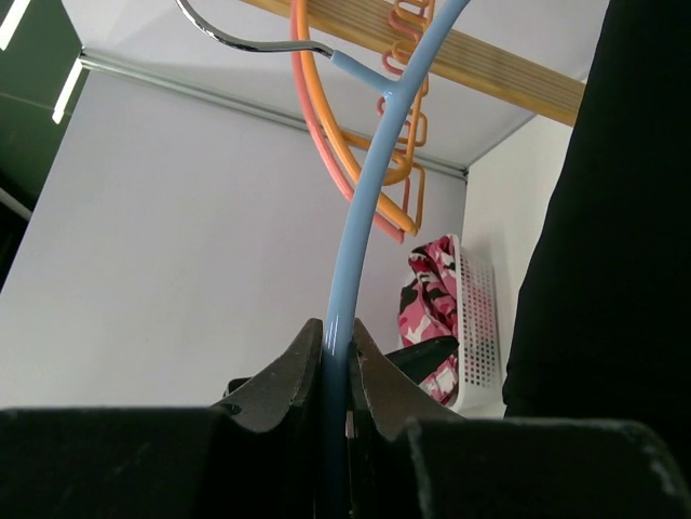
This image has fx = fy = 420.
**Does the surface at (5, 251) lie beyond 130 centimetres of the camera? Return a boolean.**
True

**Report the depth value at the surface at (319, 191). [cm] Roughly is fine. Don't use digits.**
One hundred three centimetres.

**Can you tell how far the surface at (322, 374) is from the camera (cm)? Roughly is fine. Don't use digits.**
Nine centimetres.

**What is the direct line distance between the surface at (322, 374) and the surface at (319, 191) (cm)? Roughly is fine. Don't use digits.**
Ninety-six centimetres.

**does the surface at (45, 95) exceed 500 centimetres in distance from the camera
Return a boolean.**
False

